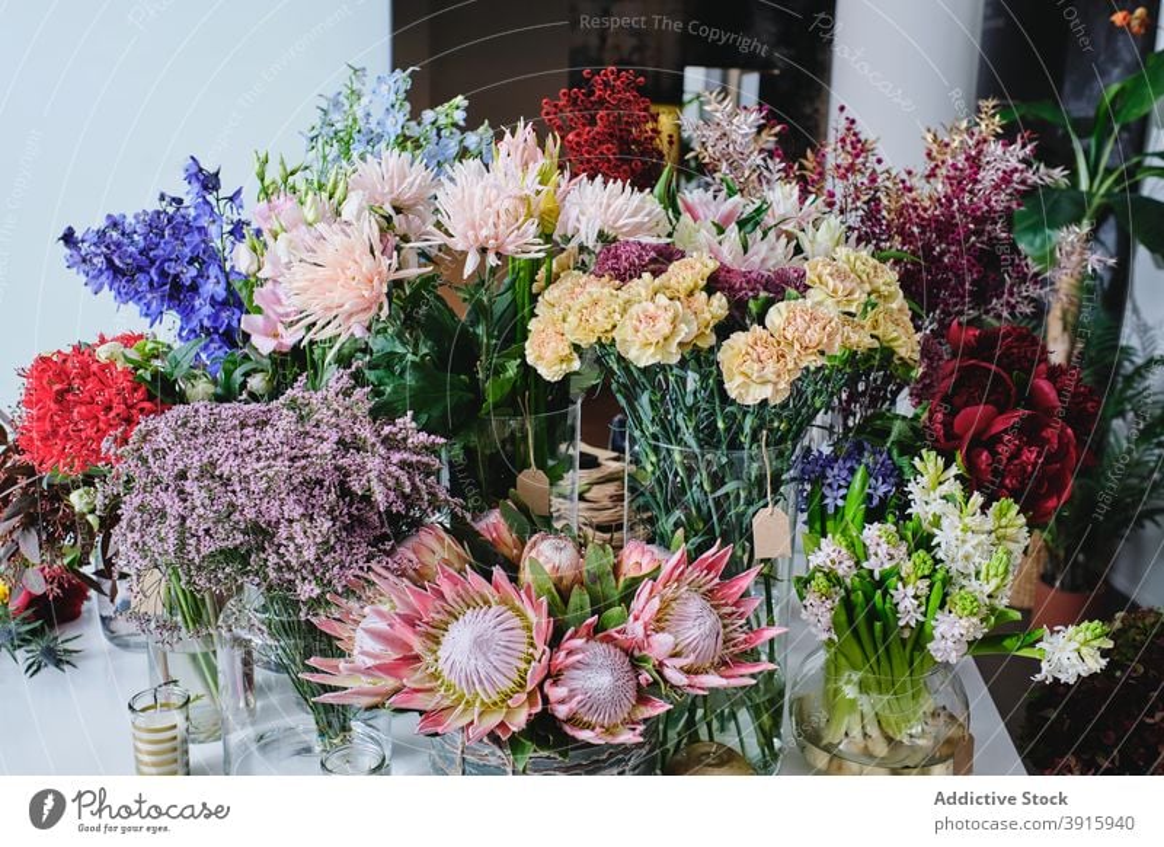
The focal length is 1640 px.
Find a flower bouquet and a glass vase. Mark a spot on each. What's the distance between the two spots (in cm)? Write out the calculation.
Flower bouquet: at (541, 648), depth ≈ 119.4 cm
Glass vase: at (543, 761), depth ≈ 123.7 cm
Gap across the image ≈ 9.1 cm
Depth gap = 123.7 − 119.4 = 4.3 cm
Distance = √(gap across the image² + depth gap²) = √(9.1² + 4.3²) = 10.1 cm
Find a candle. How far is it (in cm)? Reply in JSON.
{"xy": [160, 731], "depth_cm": 133.4}
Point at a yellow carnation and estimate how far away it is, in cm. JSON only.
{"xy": [757, 367], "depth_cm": 120.9}
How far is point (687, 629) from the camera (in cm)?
121.4
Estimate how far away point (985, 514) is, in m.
1.292
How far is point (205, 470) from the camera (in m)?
1.215
